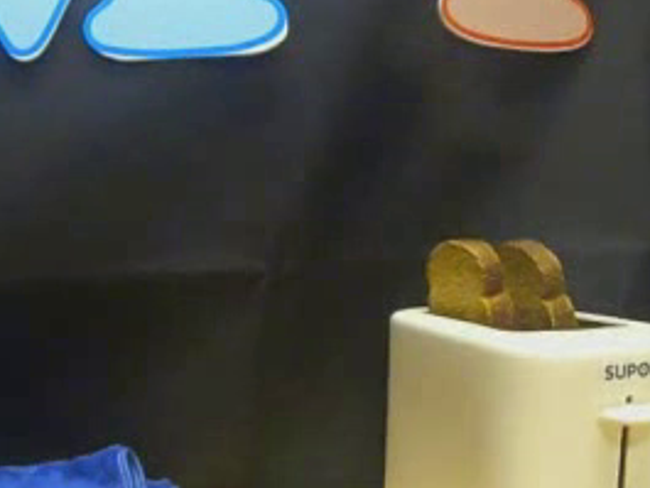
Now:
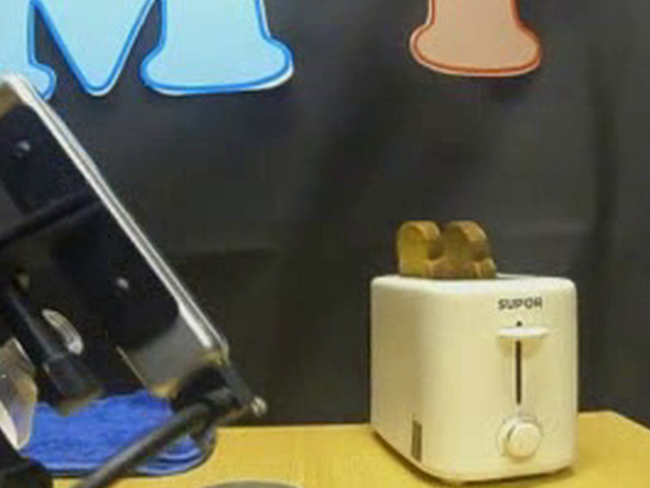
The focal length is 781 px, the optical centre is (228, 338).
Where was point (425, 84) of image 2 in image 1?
[451, 59]
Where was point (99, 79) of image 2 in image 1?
[27, 40]
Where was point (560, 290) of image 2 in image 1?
out of view
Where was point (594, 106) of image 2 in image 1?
out of view
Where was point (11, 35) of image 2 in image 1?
out of view
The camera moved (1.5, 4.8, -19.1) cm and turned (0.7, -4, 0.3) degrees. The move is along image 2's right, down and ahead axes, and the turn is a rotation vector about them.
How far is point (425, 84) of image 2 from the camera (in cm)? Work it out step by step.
Match in image 1: (451, 59)
Lens distortion: too large to triangulate
Depth by eye ≈ 74.8 cm
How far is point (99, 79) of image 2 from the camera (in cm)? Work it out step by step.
Match in image 1: (27, 40)
Lens distortion: too large to triangulate
Depth by eye ≈ 74.1 cm
